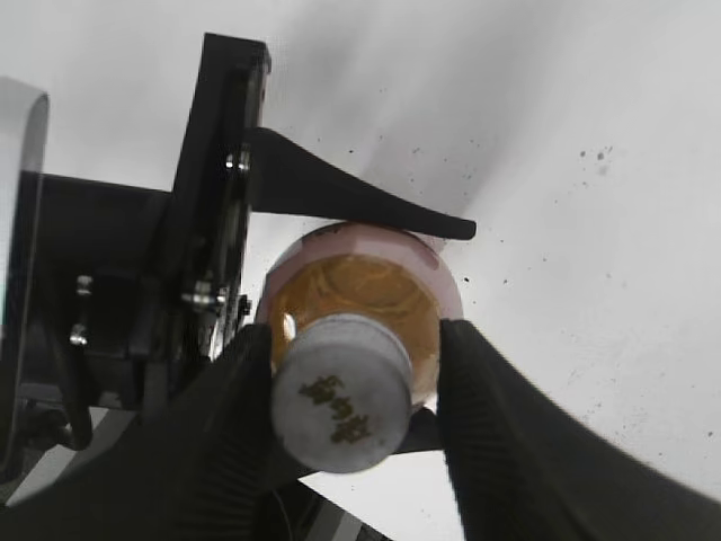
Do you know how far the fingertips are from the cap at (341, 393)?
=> 18 millimetres
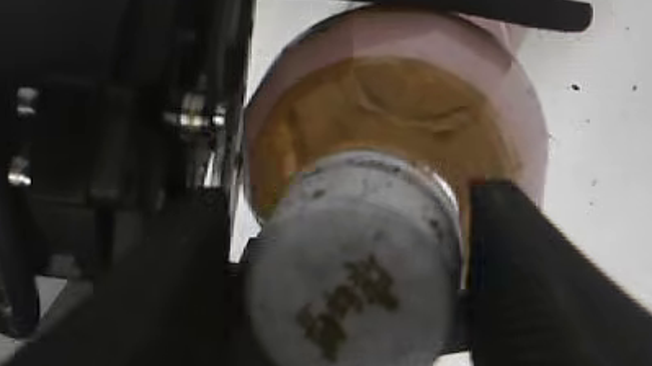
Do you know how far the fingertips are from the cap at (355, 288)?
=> 15 millimetres
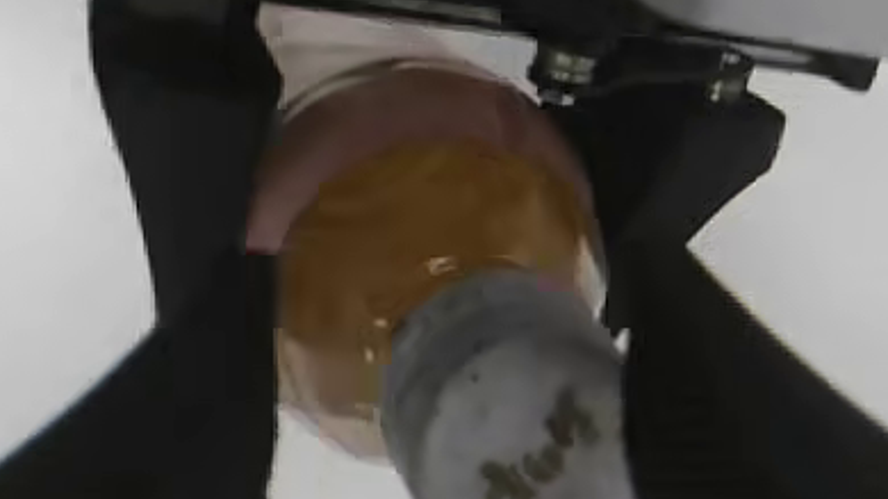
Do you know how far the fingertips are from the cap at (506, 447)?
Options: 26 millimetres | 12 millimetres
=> 12 millimetres
